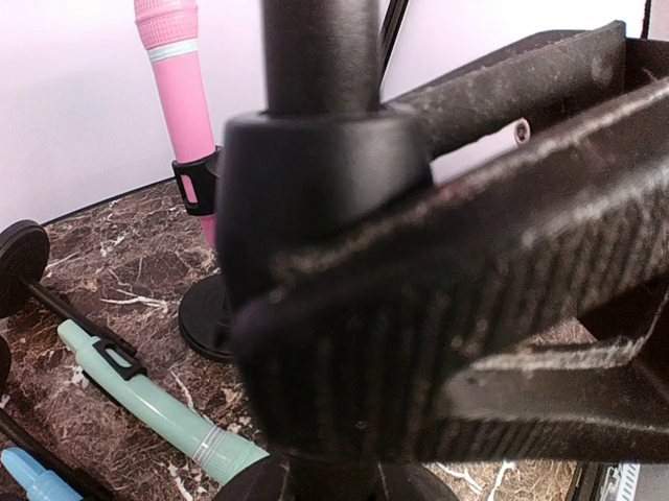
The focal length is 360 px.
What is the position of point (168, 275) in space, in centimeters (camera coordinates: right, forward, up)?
(-18.6, 39.6, -2.7)

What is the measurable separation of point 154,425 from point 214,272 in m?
0.212

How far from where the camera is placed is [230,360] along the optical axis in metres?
0.332

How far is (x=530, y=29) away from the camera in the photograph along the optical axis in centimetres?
52.2

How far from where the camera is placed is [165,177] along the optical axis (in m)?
0.548

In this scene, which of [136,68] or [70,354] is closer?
[70,354]

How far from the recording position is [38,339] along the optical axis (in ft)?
0.929

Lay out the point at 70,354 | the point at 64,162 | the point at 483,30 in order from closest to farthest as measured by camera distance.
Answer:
the point at 70,354 < the point at 64,162 < the point at 483,30

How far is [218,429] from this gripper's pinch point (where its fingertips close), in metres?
0.201

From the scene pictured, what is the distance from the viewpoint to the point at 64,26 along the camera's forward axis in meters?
0.285

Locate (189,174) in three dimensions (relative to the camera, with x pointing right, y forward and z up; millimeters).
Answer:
(-101, 250, 57)

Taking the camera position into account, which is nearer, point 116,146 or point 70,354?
point 70,354

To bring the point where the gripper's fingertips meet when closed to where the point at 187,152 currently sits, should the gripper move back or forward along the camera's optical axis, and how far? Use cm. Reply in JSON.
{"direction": "forward", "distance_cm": 15.2}

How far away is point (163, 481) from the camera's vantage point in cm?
23.4

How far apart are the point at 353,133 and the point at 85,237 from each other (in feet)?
1.596

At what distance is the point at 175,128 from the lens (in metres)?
0.234

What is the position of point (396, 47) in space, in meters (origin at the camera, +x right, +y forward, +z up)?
(0.166, 0.738, 0.480)

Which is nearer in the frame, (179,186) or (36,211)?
(179,186)

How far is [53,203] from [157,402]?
36.3 centimetres

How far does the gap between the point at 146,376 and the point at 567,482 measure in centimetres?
46.9

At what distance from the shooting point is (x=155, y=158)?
0.512m

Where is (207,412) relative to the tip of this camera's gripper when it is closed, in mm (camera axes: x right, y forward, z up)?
(-111, 201, -93)

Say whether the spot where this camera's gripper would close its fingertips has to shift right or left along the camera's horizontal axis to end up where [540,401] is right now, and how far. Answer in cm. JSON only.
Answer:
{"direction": "right", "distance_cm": 2.5}

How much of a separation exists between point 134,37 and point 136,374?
16.09 inches

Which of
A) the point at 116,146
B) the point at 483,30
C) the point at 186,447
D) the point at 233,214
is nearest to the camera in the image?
the point at 233,214

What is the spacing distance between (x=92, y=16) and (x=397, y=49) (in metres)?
0.653

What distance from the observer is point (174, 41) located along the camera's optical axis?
0.643 ft
